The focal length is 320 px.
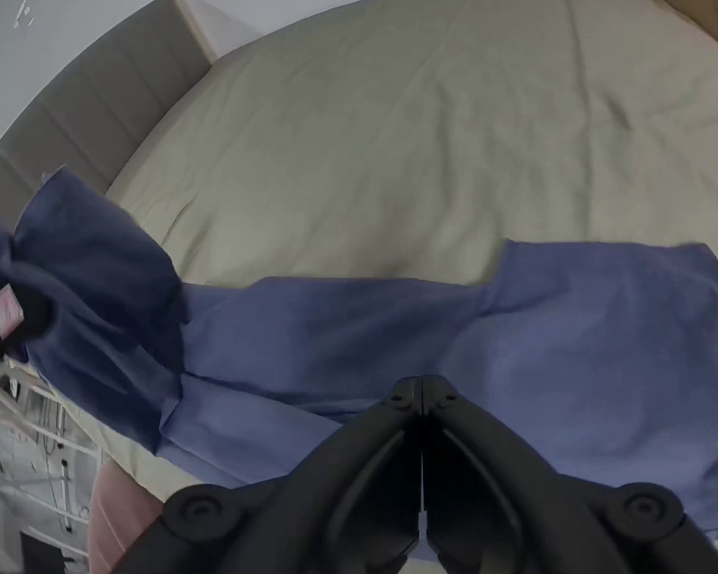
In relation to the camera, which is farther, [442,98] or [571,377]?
[442,98]

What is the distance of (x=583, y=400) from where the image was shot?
134 mm

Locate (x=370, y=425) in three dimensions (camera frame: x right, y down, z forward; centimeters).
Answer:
(0.2, 3.6, 7.8)

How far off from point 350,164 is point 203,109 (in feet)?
1.787

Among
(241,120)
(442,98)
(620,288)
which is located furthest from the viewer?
(241,120)

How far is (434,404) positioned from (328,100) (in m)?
0.427

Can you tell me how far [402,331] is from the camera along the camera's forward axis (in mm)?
196

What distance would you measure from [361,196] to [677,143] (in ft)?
1.029

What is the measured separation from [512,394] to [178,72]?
1.240m

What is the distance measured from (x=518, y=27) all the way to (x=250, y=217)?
49.3 cm

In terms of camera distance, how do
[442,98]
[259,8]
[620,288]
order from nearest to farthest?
[620,288] < [442,98] < [259,8]

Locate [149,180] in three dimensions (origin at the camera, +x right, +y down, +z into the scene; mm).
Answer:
(-428, -192, 533)

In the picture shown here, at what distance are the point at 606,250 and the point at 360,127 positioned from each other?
0.282 meters

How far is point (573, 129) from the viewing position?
222 mm

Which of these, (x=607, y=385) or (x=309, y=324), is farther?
(x=309, y=324)

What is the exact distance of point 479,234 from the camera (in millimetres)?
217

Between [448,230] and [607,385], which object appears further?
[448,230]

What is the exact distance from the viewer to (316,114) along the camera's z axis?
0.385 m

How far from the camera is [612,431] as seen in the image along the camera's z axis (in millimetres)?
120

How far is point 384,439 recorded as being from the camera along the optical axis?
2.88 inches

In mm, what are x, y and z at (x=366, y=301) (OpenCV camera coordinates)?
(5, 10, 217)

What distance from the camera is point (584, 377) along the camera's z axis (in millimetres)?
139

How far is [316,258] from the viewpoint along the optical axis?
266 millimetres
